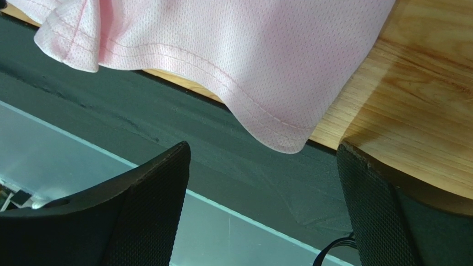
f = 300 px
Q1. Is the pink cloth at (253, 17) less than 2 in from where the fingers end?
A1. No

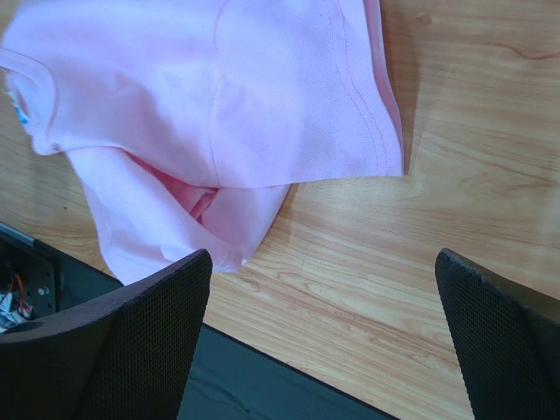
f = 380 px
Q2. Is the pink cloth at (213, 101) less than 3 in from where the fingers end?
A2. No

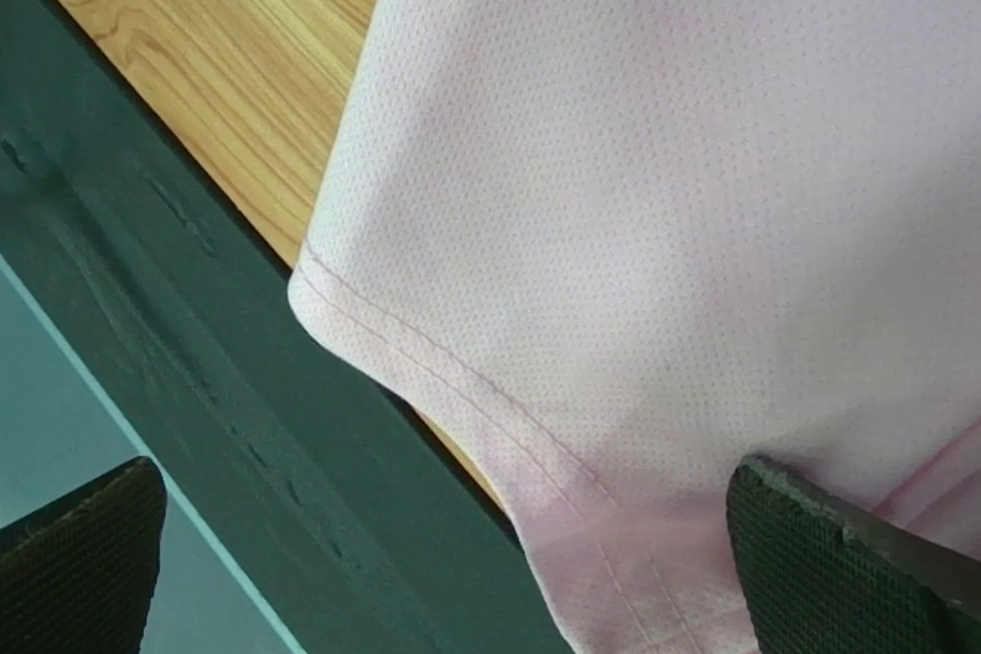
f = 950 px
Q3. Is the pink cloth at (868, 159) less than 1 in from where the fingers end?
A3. No

